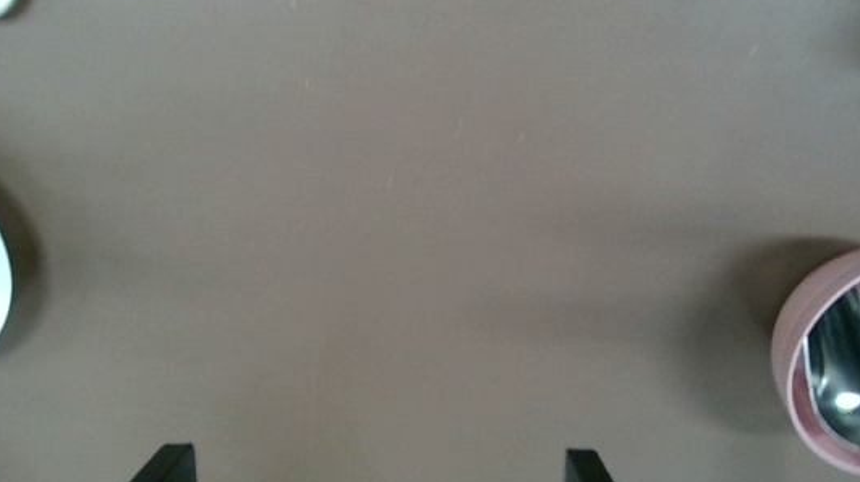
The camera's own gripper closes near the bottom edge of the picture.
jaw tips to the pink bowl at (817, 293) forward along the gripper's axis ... 0.315 metres
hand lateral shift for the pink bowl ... right by 0.316 metres
